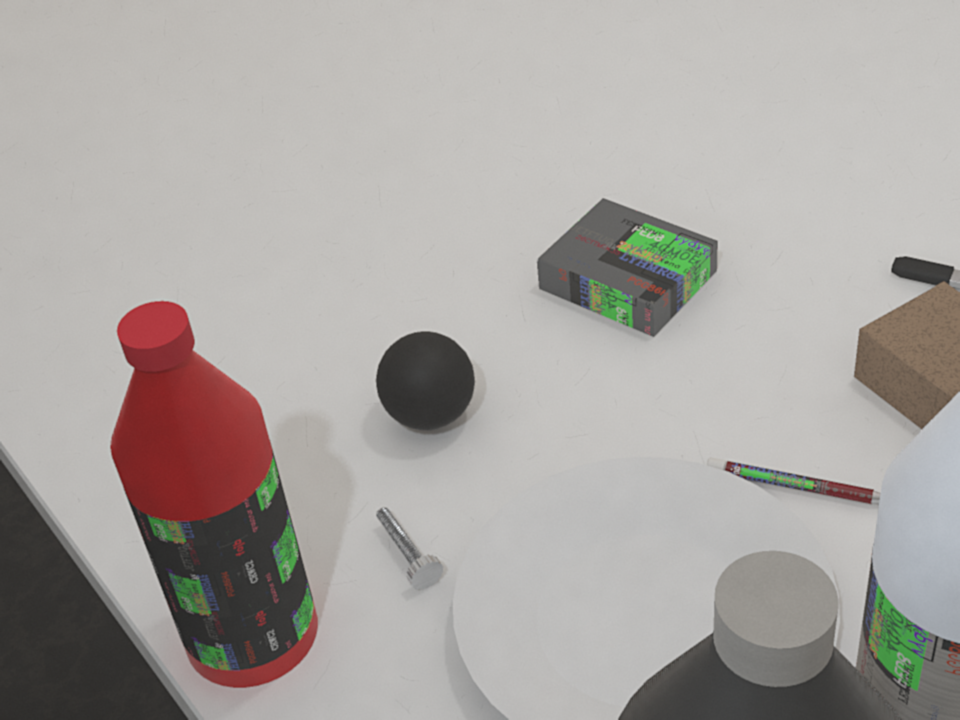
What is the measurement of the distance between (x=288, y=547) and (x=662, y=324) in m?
0.30

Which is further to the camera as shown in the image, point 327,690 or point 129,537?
point 129,537

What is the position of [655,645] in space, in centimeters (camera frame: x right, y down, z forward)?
(8.6, 14.0, 72.5)

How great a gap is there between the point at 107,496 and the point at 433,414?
192mm

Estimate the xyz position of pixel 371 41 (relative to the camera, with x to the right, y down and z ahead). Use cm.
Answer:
(-8.7, -25.4, 117.6)

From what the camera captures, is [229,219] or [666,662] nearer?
[666,662]

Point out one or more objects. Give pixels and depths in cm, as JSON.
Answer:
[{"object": "ball", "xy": [425, 380], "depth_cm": 81.4}, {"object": "bottle", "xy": [210, 505], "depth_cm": 64.4}]

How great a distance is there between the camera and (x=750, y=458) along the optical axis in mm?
815

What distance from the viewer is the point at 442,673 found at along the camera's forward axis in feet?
2.39

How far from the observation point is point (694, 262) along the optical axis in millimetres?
901

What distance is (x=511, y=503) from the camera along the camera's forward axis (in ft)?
2.56

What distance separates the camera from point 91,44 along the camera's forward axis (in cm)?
121.3

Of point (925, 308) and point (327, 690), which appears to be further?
point (925, 308)

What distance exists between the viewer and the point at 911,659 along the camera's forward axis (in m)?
0.56

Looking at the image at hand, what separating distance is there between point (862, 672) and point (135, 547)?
0.40 m

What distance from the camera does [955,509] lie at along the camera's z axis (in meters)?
0.51

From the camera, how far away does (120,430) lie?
2.105 ft

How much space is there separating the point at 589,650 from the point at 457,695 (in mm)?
68
